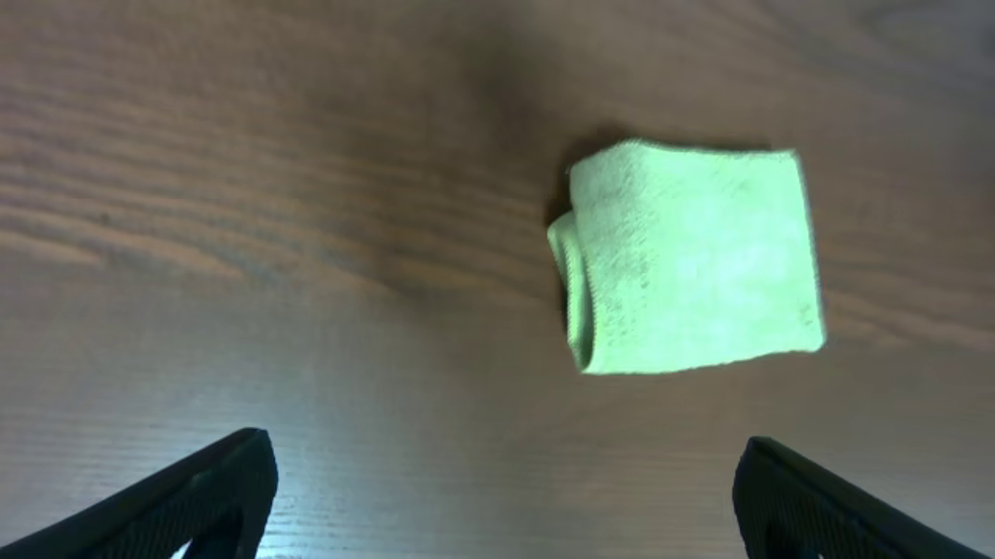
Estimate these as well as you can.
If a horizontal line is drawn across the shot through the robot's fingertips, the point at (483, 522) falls below it.
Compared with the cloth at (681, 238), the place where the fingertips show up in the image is lower.
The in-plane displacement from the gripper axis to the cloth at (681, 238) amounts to 3.8 inches right and 1.0 inches down.
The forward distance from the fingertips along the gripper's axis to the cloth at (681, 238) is 7.1 inches.
